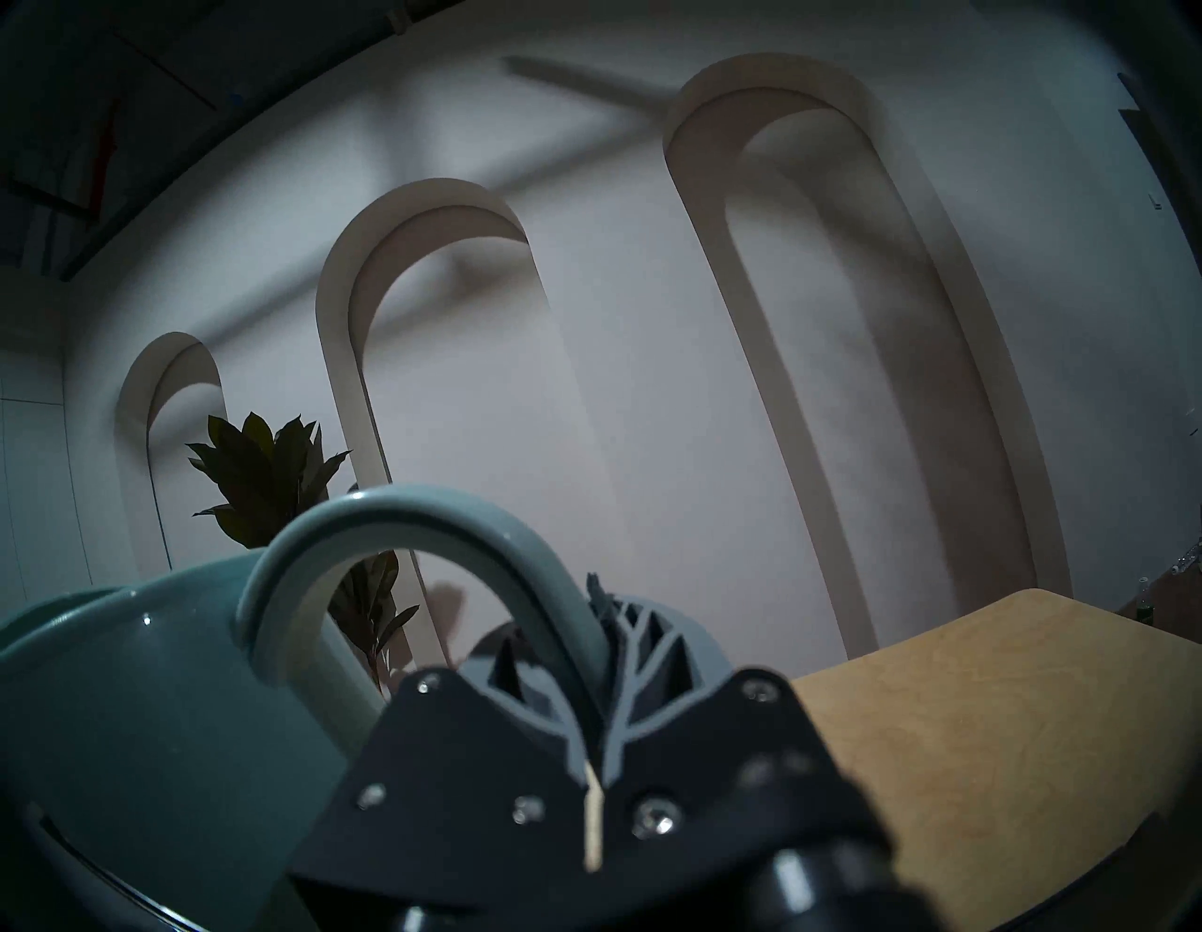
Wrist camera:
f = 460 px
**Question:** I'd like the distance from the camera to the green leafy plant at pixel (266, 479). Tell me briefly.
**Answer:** 1.253 m from the camera.

